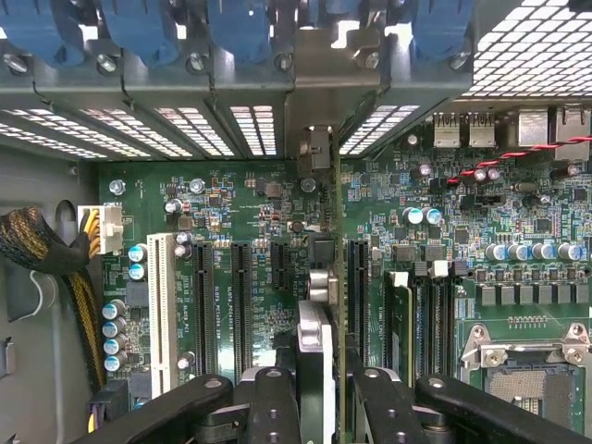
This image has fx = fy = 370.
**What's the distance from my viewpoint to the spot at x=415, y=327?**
Approximately 0.20 m.

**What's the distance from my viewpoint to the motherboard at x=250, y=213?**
Approximately 0.19 m.

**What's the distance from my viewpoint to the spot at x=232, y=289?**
Approximately 0.19 m.

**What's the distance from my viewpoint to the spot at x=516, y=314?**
Approximately 0.20 m.

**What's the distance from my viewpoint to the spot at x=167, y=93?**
Approximately 0.09 m.

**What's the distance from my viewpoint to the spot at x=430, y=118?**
Approximately 0.17 m.

